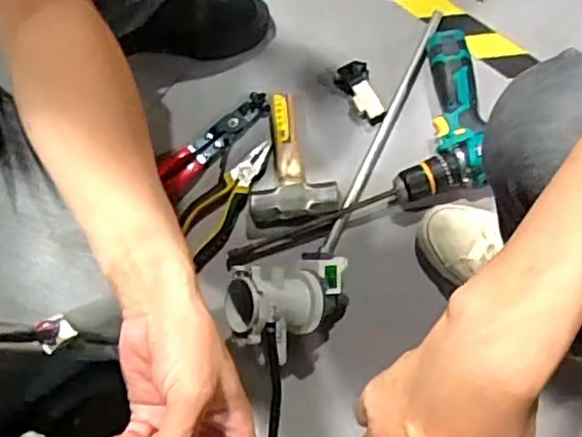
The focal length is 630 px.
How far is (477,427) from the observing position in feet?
0.955

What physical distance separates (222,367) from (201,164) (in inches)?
18.64

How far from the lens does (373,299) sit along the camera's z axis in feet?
2.671

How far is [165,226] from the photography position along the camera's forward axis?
43.3 centimetres

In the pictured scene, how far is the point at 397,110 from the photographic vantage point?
2.737 feet

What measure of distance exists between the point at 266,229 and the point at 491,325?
0.528 meters

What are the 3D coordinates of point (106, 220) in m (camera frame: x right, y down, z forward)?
(-0.125, 0.001, 0.427)

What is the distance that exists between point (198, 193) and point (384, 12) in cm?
35.6

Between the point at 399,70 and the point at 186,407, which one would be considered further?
the point at 399,70

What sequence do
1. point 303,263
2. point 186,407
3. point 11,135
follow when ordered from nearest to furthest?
point 186,407, point 11,135, point 303,263

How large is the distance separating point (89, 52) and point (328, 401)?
1.657ft

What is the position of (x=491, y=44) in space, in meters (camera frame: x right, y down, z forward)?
(0.274, -0.237, 0.861)

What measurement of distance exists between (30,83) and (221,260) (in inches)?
15.39

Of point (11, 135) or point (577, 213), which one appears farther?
point (11, 135)

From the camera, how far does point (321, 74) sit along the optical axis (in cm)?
86.2

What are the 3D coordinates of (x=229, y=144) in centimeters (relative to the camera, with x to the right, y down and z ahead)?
(-8.2, -9.8, 83.3)

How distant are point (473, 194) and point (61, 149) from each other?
0.533 meters

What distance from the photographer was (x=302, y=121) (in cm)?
83.3

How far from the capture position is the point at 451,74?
0.808m

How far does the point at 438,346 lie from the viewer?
11.96 inches

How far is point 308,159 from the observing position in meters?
0.858

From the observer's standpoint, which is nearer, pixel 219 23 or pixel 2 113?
pixel 2 113

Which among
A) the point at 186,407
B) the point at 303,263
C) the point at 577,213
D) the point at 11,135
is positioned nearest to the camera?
the point at 577,213
